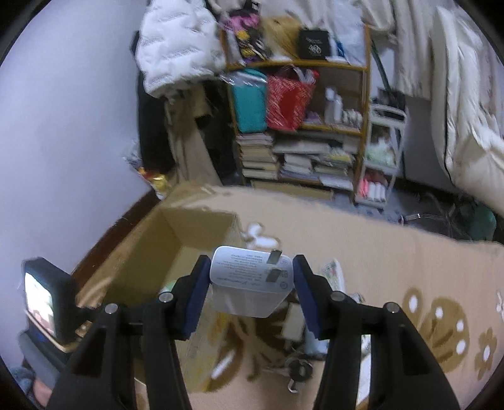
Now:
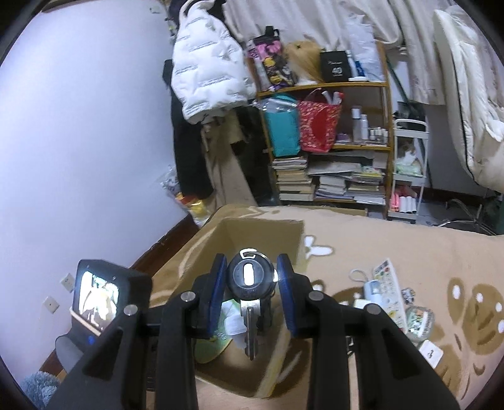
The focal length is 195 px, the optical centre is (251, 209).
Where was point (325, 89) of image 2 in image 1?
[298, 67]
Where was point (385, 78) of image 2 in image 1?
[366, 62]
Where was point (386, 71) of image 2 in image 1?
[369, 55]
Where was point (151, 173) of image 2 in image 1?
[114, 147]
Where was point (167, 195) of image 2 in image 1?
[130, 169]
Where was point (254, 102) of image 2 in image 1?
[222, 76]
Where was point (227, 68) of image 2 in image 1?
[195, 41]
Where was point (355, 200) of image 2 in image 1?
[321, 182]
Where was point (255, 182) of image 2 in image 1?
[218, 157]
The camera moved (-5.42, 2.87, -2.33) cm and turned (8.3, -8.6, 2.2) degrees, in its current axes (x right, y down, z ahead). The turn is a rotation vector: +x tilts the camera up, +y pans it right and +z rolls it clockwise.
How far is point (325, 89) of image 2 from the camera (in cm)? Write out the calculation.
In image 1: (298, 67)
Lens distortion: too large to triangulate
Estimated depth ≈ 76.1 cm
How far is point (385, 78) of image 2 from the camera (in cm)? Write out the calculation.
In image 1: (366, 62)
Lens distortion: too large to triangulate
Estimated depth ≈ 58.6 cm
